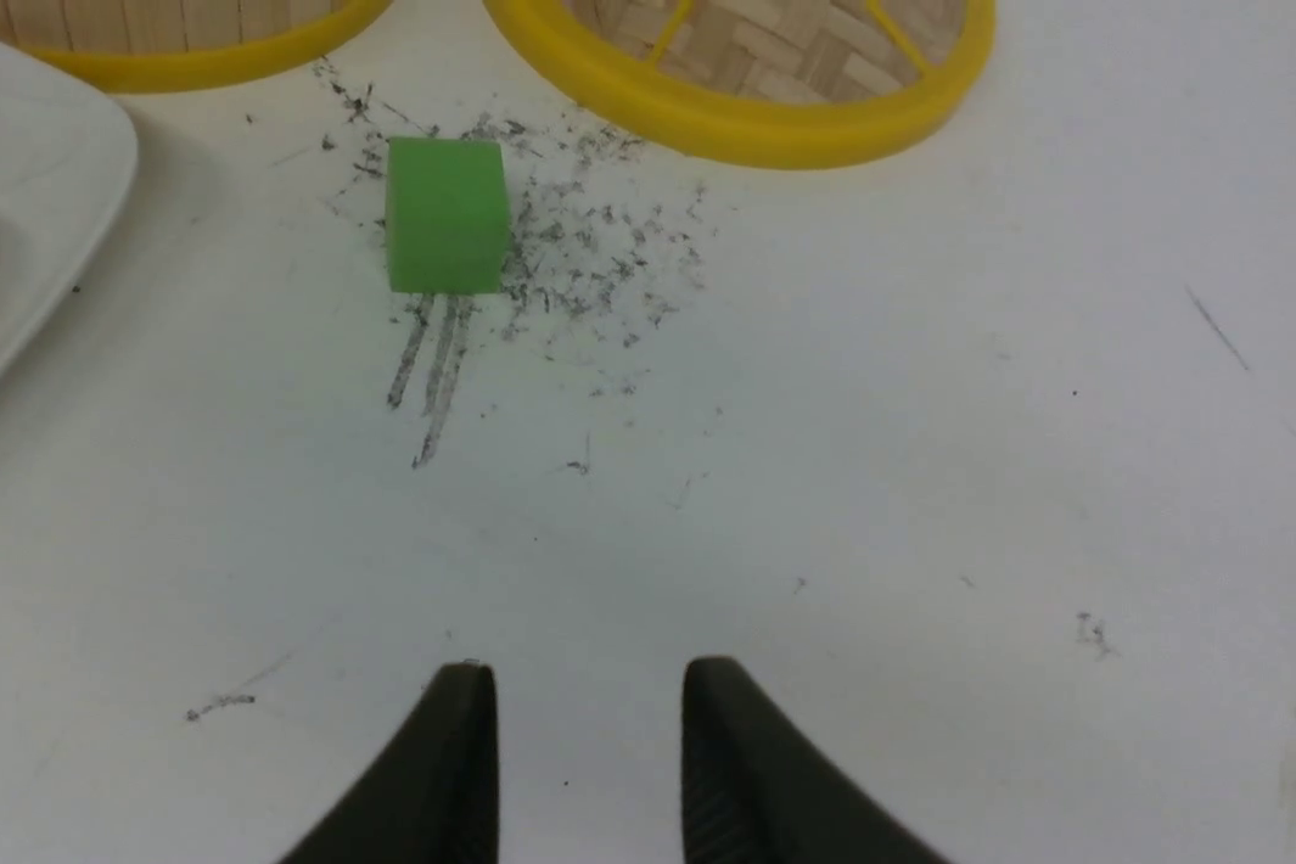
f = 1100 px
For the cube, the width is four centimetres.
From where the picture was taken, the basket seen at (132,44) is about thirty-six centimetres away.
